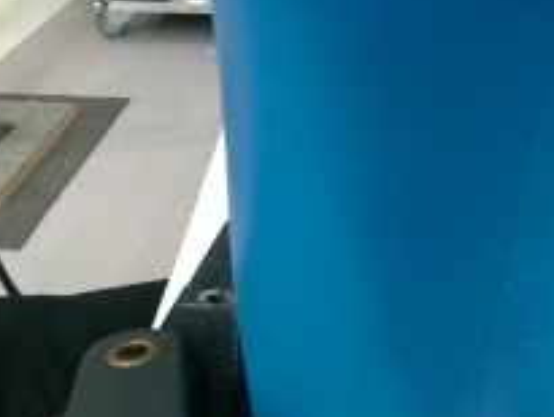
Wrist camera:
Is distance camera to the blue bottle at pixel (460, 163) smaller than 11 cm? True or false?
True
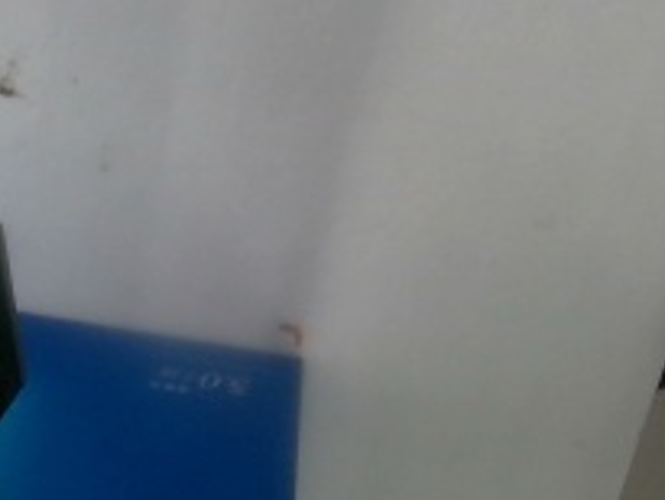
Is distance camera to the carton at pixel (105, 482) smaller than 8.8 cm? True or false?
False
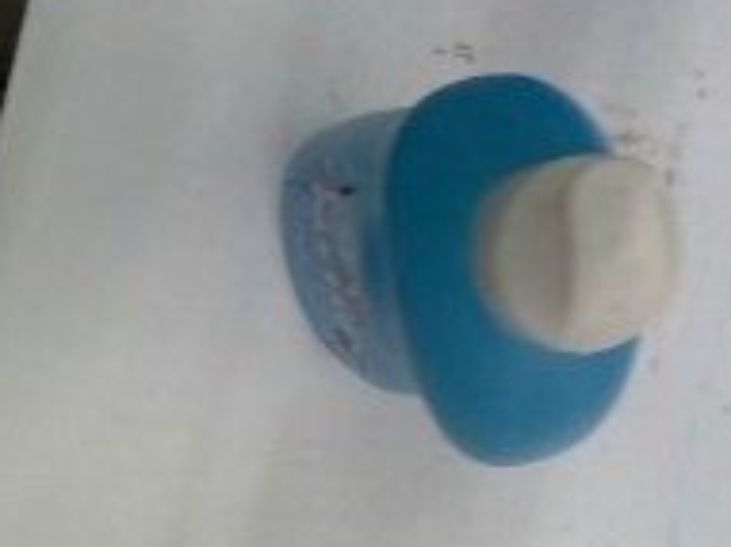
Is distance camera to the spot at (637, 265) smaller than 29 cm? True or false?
True
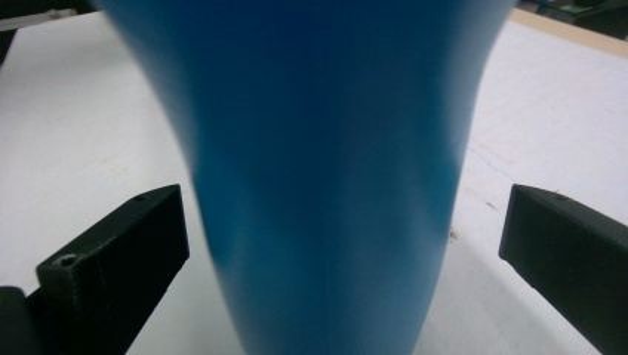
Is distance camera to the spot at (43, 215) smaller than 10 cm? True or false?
False
